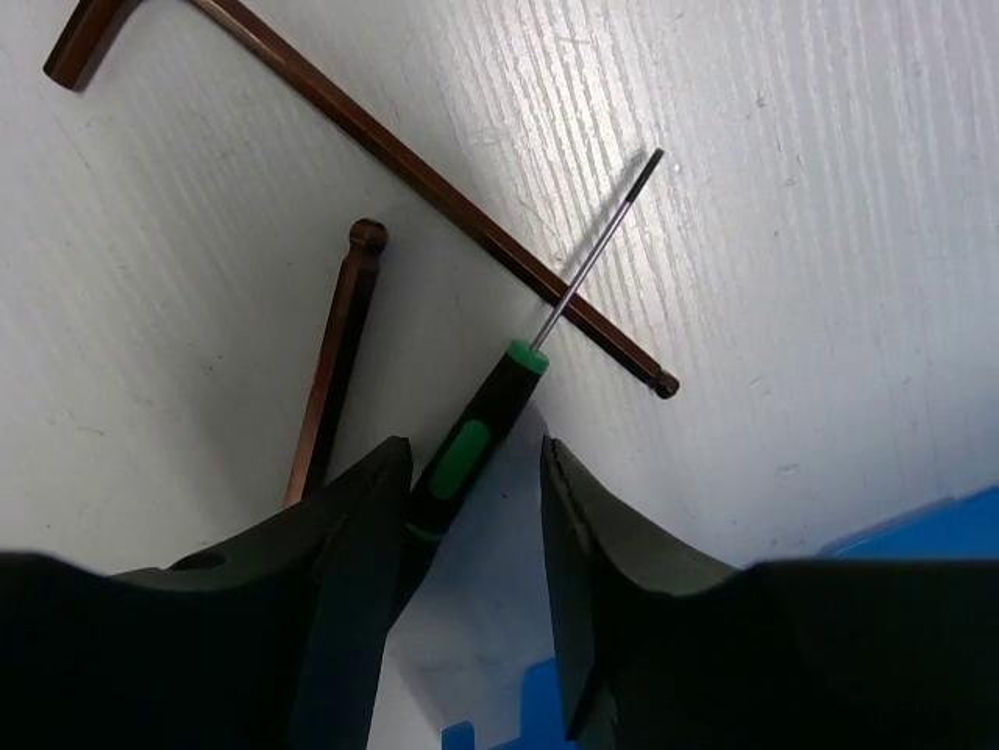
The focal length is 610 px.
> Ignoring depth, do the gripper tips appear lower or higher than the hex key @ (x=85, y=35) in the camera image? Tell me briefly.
The gripper tips are lower in the camera image.
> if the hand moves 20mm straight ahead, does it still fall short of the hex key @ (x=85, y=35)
yes
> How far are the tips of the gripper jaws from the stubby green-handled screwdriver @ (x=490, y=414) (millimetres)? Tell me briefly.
Around 13mm to the stubby green-handled screwdriver.
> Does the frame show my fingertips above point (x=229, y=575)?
Yes.
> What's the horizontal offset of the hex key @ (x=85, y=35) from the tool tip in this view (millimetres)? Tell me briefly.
From here, 73mm left.
